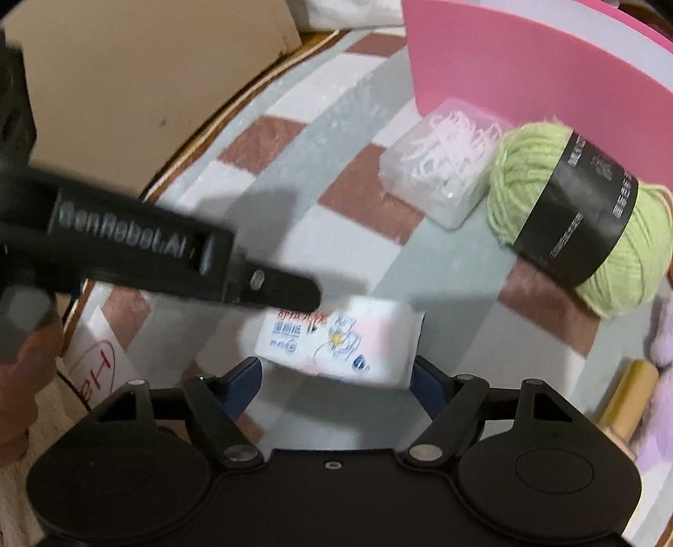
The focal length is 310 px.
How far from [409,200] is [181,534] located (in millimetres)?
191

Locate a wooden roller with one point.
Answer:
[627,400]

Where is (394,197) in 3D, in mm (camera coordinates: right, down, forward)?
(40, -62, 197)

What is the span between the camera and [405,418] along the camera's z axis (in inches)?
5.82

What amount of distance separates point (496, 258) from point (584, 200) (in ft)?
0.23

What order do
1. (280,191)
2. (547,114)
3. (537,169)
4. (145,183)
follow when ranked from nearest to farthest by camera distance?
(537,169)
(547,114)
(280,191)
(145,183)

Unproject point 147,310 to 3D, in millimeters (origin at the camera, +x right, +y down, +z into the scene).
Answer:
(-148, 15, 219)

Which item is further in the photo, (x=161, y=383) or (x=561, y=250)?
(x=161, y=383)

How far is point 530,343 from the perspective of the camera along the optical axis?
0.14 meters

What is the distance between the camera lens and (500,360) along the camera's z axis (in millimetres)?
146

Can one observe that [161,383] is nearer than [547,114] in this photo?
No

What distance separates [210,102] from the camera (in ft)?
0.94

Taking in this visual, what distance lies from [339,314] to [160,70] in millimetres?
297

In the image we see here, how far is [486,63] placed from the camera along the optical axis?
139mm

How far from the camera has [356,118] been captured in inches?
9.28

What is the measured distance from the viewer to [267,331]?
0.524 ft

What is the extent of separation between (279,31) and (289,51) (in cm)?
3.6

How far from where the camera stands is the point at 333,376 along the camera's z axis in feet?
0.47
